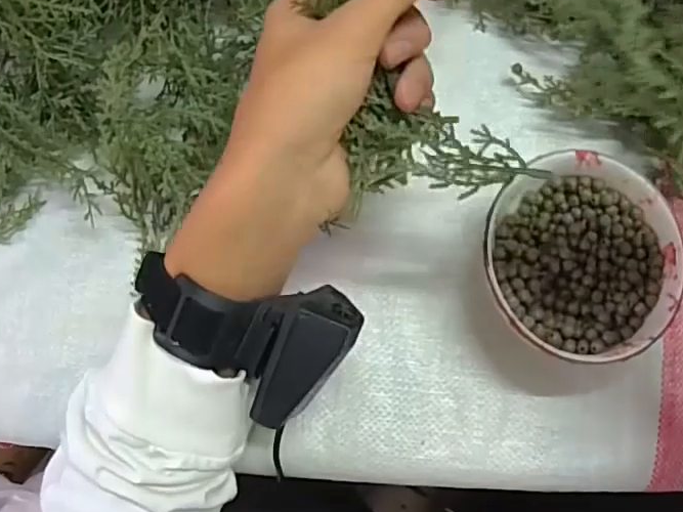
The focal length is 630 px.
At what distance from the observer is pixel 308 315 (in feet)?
0.877

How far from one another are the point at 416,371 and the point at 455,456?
53 millimetres

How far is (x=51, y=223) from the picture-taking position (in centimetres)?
36.9

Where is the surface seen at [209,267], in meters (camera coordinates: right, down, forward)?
(-0.055, 0.004, 0.262)

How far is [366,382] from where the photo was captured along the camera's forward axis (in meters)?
0.343

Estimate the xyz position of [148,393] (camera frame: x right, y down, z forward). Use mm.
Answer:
(-88, 60, 272)

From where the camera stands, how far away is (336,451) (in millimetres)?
337

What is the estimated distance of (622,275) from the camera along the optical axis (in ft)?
1.053

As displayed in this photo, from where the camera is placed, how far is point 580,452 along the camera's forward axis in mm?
333

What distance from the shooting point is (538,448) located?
33.6 cm

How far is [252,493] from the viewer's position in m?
0.569

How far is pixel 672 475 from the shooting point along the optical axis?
32.9 cm

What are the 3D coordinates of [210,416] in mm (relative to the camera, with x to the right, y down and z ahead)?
(-61, 73, 279)
